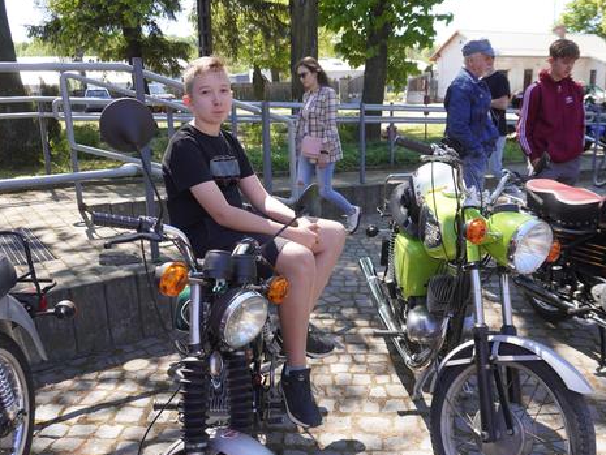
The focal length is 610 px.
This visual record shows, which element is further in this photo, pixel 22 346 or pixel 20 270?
pixel 20 270

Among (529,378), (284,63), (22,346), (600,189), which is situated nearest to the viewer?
(529,378)

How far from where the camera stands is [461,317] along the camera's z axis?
285 cm

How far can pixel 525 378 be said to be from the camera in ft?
8.08

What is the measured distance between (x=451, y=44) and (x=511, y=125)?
5366 centimetres

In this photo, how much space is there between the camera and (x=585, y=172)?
10.7 m

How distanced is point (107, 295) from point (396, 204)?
199 centimetres

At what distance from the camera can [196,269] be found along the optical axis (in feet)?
6.68

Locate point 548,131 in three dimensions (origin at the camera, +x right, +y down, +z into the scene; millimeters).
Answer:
(2010, -790, 4939)

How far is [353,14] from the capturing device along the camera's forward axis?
44.2ft

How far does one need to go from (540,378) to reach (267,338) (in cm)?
114

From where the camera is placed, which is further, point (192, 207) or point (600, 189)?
point (600, 189)

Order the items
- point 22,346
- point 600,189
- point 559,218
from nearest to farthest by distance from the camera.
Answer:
point 22,346, point 559,218, point 600,189

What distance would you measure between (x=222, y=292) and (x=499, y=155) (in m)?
7.19

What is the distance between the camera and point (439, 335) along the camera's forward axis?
290 cm

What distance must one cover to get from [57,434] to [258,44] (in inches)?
672

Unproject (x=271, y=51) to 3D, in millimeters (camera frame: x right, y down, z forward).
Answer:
(-940, -5317, 18502)

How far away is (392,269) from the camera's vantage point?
380cm

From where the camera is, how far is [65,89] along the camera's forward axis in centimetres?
536

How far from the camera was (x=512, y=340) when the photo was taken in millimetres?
2296

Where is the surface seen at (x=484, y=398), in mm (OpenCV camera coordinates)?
(693, 653, 2286)

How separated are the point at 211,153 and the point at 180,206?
0.94 ft

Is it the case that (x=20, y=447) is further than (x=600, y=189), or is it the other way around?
(x=600, y=189)
